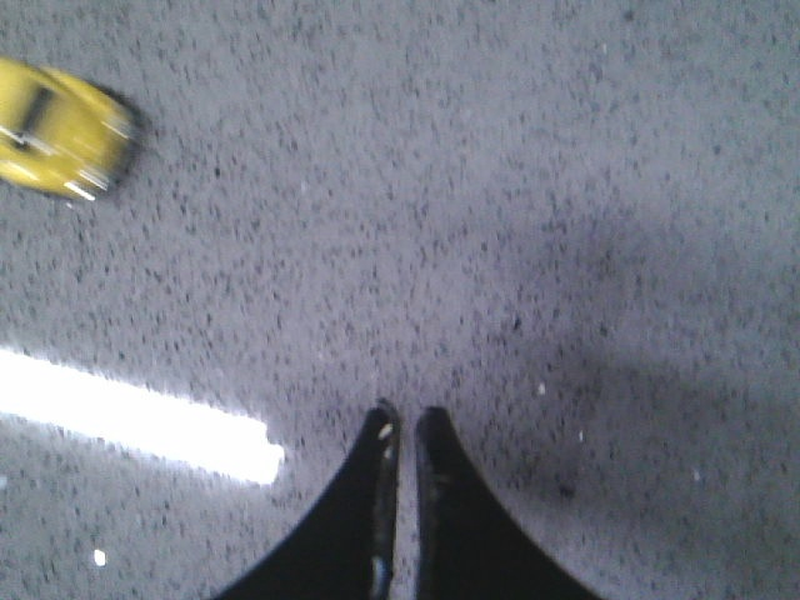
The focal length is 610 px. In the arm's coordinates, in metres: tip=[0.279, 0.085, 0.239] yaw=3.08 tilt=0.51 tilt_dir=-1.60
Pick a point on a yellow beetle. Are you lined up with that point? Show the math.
Yellow beetle: at (68, 134)
Spot straight below the gripper: (411, 414)
Offset right in the picture: about -0.122 m
Offset up in the picture: about 0.106 m
Picture right, in the arm's axes = (cos(yaw), sin(yaw)) = (cos(3.08), sin(3.08)) = (-0.998, 0.062)
Picture up, in the arm's axes = (-sin(yaw), cos(yaw)) = (-0.062, -0.998)
Move = offset right * picture right + offset up * picture up = -0.122 * (-0.998, 0.062) + 0.106 * (-0.062, -0.998) = (0.115, -0.113) m
Goal = tip + move = (0.279, 0.085) + (0.115, -0.113) = (0.394, -0.028) m
Length of the move = sqrt(0.115^2 + (-0.113)^2) = 0.161 m
Lined up (within 0.02 m)? 0.161 >= 0.02, so no
